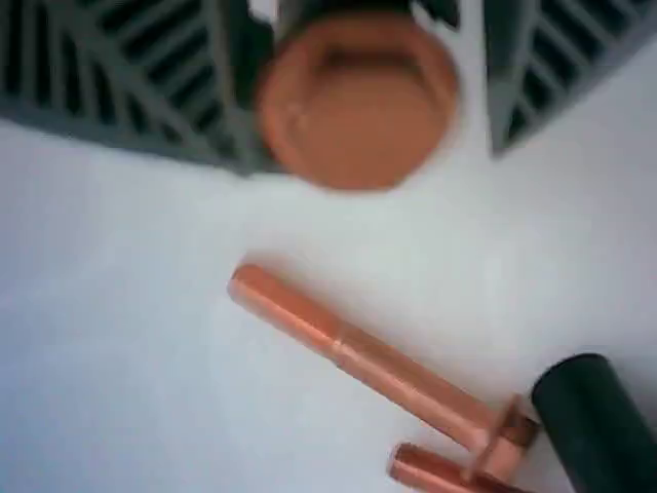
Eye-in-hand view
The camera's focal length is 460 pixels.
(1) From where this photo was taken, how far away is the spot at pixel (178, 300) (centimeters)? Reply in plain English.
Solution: Approximately 18.8 centimeters.
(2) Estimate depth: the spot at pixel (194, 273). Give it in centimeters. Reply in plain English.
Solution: 19.1 centimeters from the camera.
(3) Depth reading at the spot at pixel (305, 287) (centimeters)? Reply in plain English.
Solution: Depth: 19.8 centimeters.
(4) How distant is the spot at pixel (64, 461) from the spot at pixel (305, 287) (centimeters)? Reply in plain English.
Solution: 11.0 centimeters
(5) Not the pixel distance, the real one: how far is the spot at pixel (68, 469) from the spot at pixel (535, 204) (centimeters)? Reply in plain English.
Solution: Approximately 22.7 centimeters.
